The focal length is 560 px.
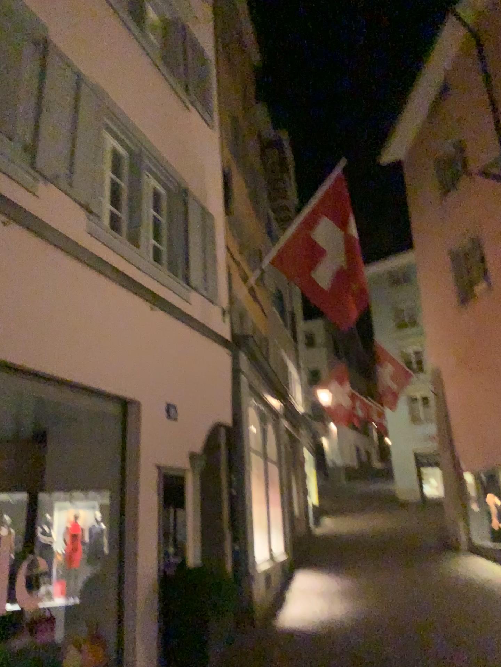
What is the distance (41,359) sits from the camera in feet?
12.7

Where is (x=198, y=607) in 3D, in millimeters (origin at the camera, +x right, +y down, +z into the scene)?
(-418, 2298, 4539)

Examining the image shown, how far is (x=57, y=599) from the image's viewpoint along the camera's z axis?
3.95 meters

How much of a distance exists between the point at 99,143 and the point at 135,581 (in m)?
3.72

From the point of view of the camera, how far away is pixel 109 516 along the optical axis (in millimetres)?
4703

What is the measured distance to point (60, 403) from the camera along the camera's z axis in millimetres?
4277

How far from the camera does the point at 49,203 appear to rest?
418 centimetres

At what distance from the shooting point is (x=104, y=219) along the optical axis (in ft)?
15.9

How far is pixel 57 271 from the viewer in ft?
13.6

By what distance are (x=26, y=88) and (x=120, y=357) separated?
220 cm

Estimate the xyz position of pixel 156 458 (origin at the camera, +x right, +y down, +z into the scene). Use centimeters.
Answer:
(-82, 118, 493)

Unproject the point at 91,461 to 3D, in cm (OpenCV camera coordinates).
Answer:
(-132, 113, 464)

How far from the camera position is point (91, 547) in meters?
4.50

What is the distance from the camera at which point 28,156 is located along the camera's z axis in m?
4.07
